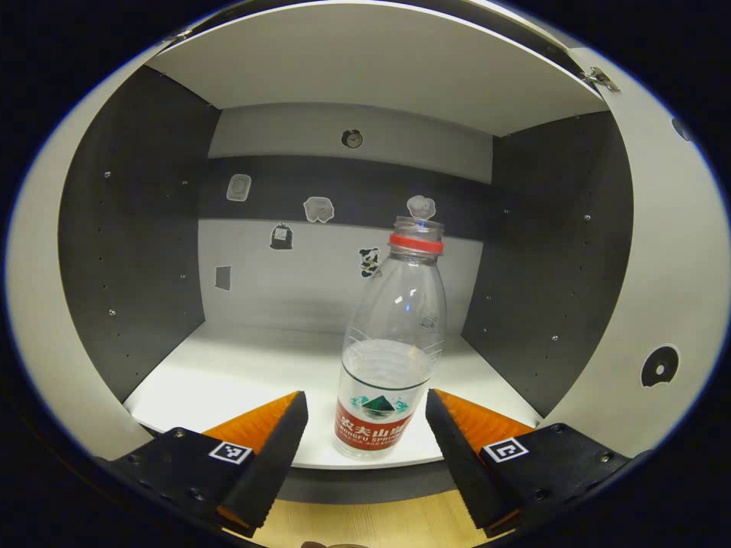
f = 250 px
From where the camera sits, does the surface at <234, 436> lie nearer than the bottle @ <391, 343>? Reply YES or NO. YES
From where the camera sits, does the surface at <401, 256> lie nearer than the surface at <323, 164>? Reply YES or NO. YES
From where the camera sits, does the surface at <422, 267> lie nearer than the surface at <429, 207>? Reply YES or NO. YES
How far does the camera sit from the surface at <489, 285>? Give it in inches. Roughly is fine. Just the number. 14
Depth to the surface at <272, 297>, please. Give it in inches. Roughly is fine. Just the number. 15
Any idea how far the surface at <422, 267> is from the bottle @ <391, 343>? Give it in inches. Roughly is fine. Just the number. 2
